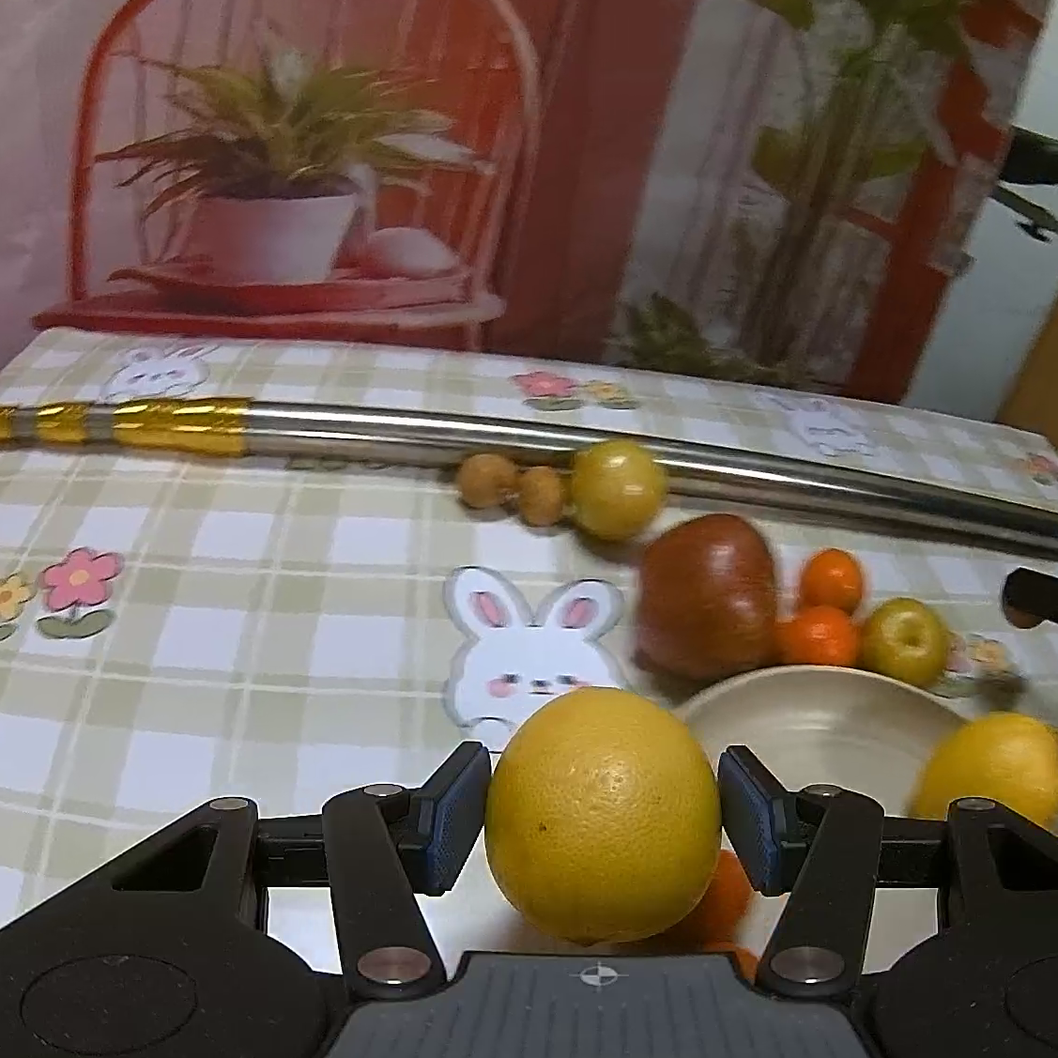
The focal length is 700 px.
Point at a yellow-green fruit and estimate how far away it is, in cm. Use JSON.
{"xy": [601, 819], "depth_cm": 12.2}
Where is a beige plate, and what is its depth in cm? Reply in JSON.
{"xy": [856, 729], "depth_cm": 27.1}
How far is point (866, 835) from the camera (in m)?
0.090
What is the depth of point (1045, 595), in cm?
25.1
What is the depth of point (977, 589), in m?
0.386
